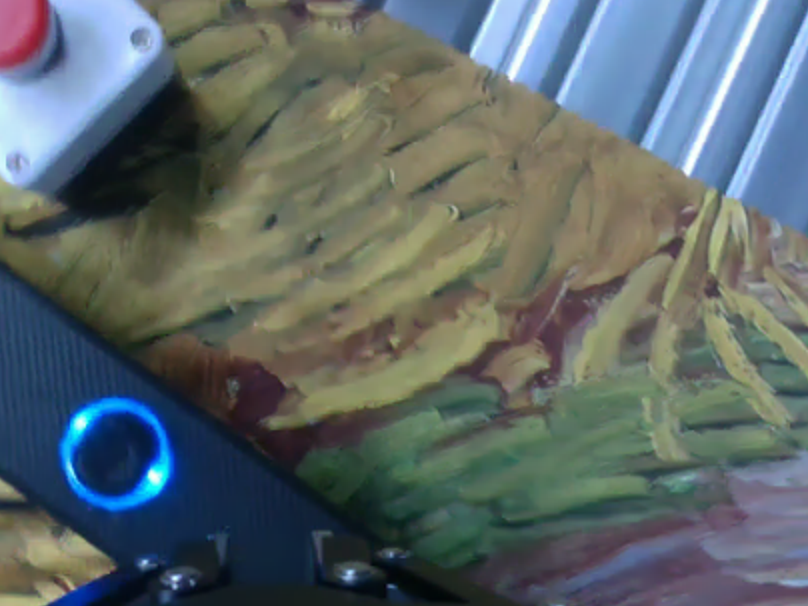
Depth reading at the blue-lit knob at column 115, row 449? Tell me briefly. Roughly 11.8 inches from the viewpoint.
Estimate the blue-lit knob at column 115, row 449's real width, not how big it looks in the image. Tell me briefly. Just about 1.4 inches.
